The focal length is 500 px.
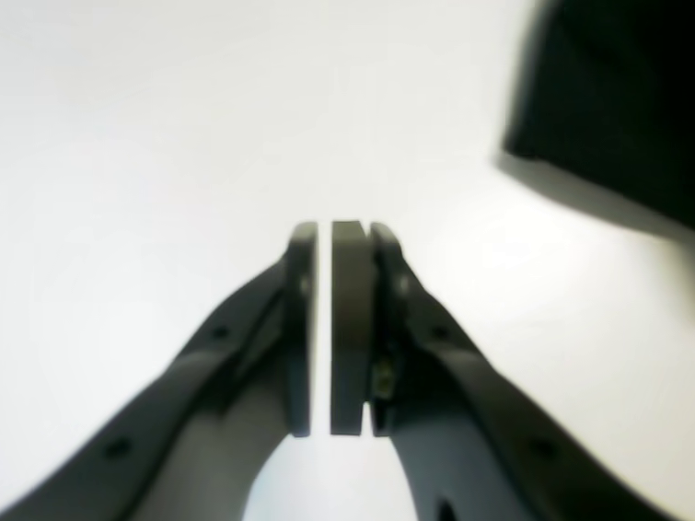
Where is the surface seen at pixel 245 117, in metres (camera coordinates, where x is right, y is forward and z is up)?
(-0.035, 0.171, 0.048)

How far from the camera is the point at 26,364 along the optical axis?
150 millimetres

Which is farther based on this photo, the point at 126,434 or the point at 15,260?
the point at 15,260

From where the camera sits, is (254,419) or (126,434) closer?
(126,434)

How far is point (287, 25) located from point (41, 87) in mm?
89

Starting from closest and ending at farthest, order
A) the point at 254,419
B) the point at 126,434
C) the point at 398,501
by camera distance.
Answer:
the point at 126,434 < the point at 254,419 < the point at 398,501

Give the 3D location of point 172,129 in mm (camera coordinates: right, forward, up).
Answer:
(-59, 170, 44)

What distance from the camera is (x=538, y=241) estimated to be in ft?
0.51

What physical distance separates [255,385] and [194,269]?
8.4 centimetres

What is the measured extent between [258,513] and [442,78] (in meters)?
0.15

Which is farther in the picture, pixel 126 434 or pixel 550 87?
pixel 550 87

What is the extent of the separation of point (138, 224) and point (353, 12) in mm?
104

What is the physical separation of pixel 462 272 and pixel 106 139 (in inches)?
4.95

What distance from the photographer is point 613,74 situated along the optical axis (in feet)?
0.56

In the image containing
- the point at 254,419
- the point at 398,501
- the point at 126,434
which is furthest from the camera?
the point at 398,501

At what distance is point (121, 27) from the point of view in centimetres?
18.1

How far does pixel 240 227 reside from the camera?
0.525 feet

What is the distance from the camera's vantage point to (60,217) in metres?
0.16

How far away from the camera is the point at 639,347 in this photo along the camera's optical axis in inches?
5.78

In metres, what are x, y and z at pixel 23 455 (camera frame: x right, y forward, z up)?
(-0.096, 0.143, -0.058)

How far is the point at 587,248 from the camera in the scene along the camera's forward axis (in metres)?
0.15

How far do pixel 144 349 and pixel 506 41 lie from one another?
0.16 metres

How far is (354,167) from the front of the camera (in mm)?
165
